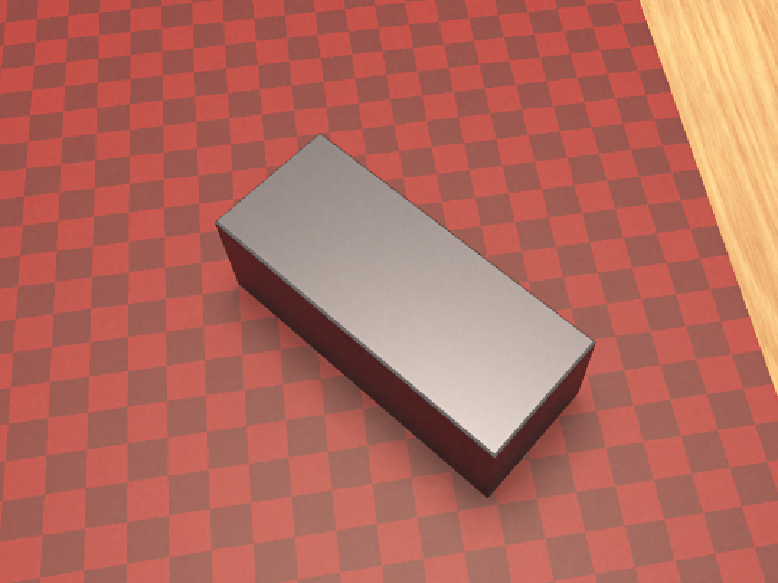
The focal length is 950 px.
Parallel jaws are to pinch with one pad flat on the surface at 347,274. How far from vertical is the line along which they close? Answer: 0 degrees
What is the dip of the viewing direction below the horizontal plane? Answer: 63 degrees
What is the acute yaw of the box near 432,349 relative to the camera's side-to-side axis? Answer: 43 degrees
